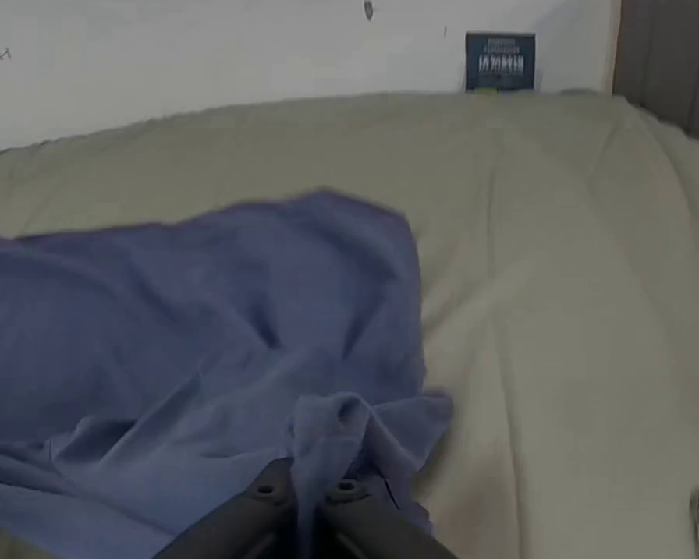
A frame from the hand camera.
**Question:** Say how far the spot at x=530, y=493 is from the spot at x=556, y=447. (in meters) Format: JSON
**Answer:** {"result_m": 0.041}

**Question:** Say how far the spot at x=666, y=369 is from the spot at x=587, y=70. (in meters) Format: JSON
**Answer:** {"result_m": 0.938}

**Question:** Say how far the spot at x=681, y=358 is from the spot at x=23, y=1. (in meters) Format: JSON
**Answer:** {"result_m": 1.440}

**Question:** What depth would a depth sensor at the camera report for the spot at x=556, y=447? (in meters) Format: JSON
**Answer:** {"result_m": 0.275}

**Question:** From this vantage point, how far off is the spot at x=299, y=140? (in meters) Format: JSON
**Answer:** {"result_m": 0.709}

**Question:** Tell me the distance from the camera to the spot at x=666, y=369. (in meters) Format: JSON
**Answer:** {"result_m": 0.308}

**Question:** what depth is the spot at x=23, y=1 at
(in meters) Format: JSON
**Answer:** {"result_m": 0.776}

